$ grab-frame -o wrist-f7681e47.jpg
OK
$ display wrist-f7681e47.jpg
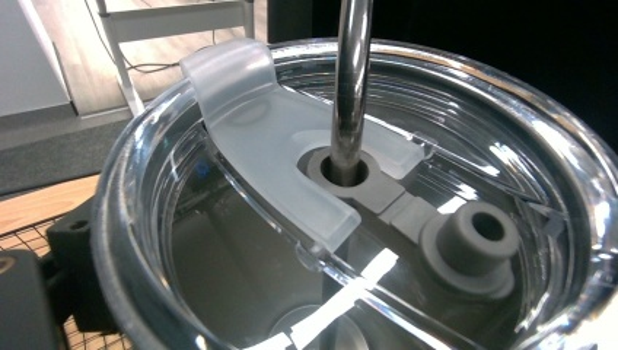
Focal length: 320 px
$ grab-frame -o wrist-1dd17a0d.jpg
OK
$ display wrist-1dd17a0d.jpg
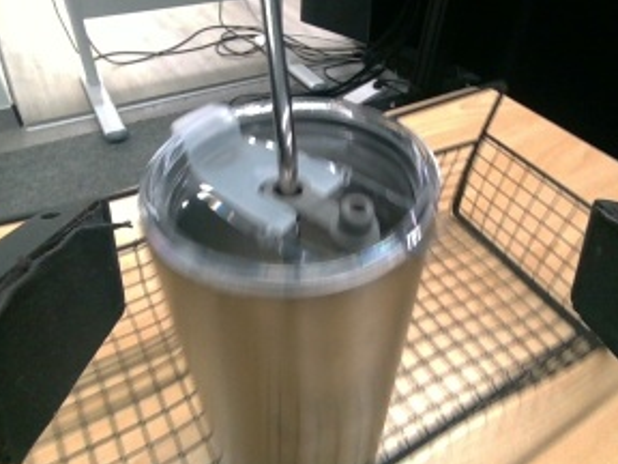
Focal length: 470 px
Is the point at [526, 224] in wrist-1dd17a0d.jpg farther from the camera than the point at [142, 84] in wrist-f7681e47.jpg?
no
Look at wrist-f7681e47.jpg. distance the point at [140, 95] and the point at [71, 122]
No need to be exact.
0.4 meters
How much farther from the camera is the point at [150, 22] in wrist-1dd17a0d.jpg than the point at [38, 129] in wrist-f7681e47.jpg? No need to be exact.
0.7 meters
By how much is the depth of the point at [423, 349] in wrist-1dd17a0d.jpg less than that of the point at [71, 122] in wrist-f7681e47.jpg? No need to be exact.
1.2 meters
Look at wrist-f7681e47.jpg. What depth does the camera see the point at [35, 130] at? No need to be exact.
1.4 meters
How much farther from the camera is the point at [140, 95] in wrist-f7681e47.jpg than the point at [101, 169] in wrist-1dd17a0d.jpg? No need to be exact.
0.3 meters
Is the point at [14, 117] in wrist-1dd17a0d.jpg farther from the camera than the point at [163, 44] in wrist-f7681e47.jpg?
no
